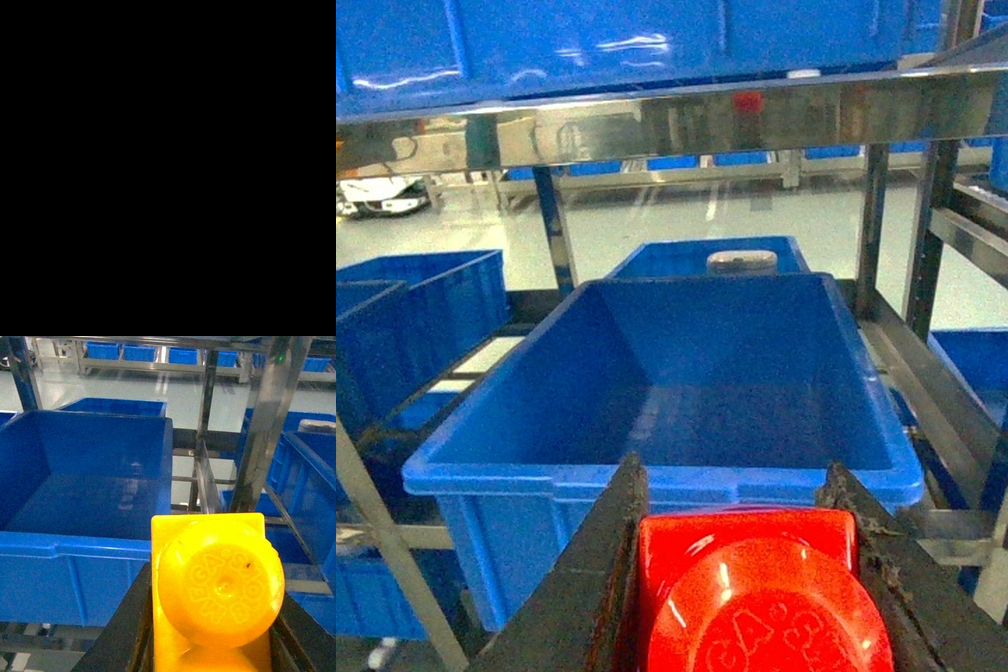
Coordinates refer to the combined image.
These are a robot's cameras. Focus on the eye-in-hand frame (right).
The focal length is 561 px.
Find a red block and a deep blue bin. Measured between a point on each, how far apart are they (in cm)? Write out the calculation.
Red block: pixel (749, 595), depth ≈ 6.6 cm
Deep blue bin: pixel (686, 378), depth ≈ 84.0 cm
Gap across the image ≈ 1.7 cm
Depth gap = 84.0 − 6.6 = 77.4 cm
Straight-line distance = √(gap across the image² + depth gap²) = √(1.7² + 77.4²) = 77.4 cm
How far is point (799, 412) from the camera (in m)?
0.75
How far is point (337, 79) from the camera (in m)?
0.41
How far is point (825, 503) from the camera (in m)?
0.09
